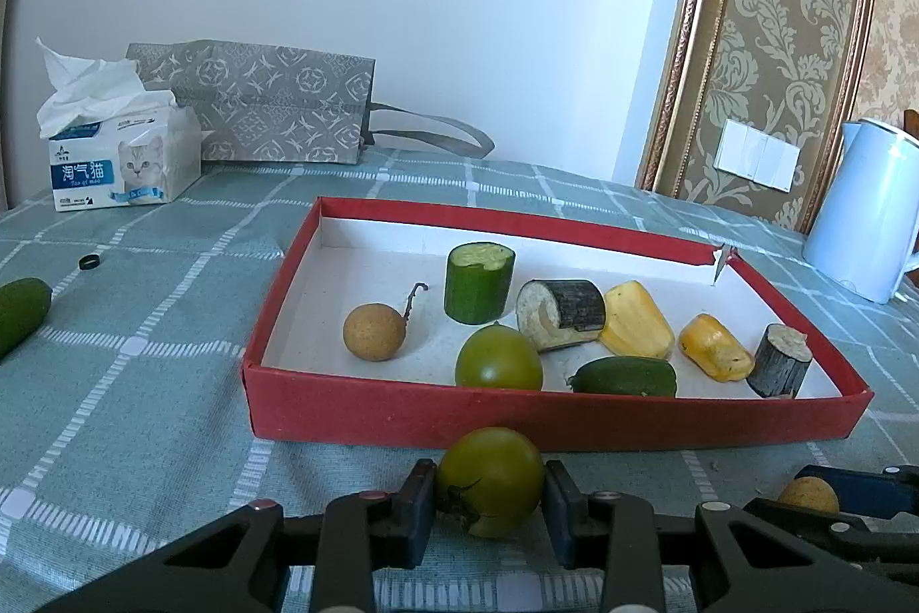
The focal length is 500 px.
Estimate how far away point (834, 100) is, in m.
0.676
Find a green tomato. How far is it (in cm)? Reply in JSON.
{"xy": [491, 476], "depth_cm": 13.4}
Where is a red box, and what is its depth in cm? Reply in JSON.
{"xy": [295, 407], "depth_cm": 16.5}
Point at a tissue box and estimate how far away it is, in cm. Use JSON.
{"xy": [136, 157], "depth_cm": 31.5}
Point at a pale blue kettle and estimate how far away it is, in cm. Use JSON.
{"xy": [865, 229], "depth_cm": 50.3}
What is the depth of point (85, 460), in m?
0.140
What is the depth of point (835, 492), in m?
0.173
